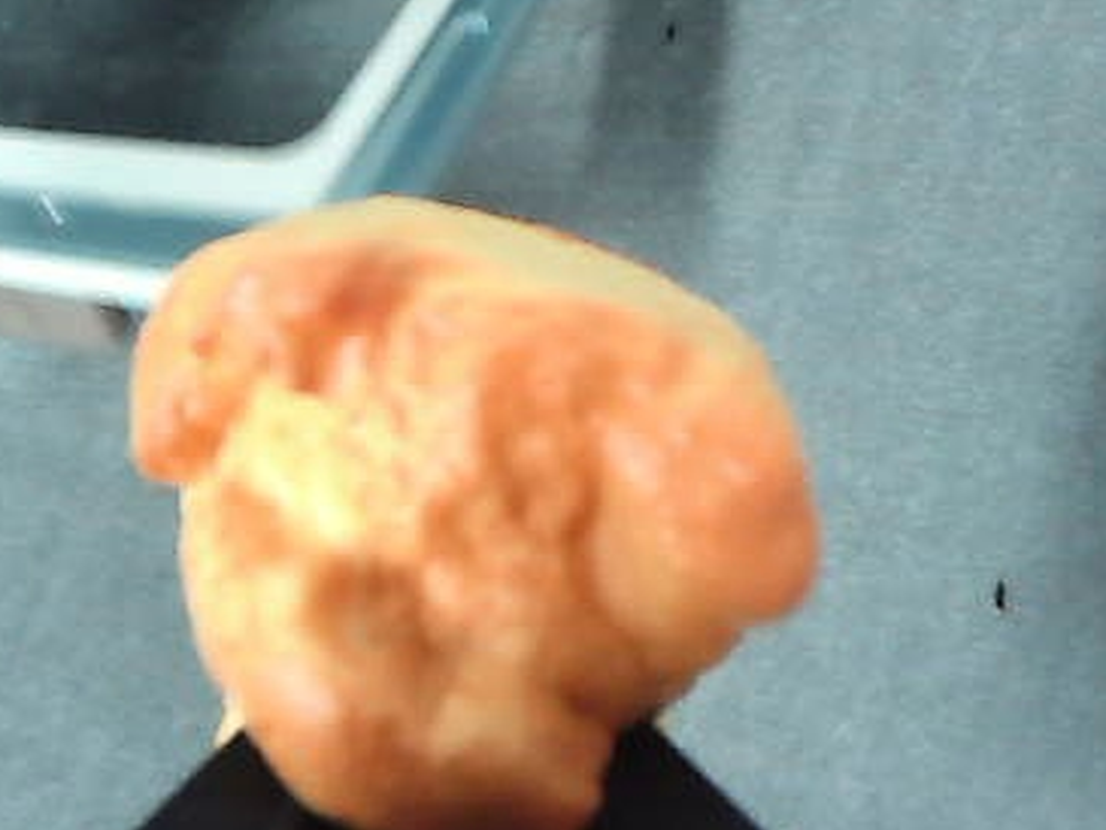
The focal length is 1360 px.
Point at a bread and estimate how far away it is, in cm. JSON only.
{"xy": [471, 510], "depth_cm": 8.5}
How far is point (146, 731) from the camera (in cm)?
36.6
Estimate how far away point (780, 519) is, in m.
0.088
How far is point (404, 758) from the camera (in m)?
0.083
